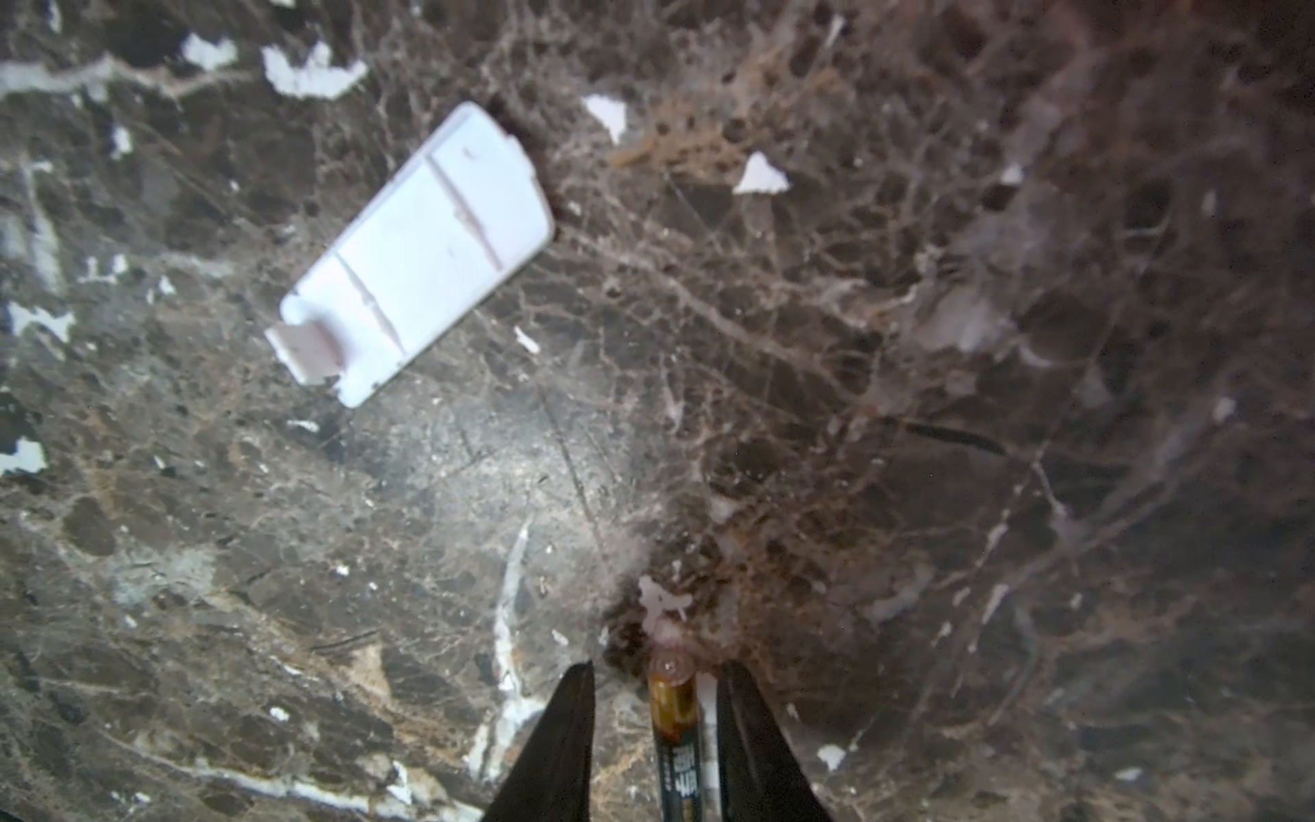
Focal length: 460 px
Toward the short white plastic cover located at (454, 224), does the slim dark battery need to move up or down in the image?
up

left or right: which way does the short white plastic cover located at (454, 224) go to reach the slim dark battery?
right

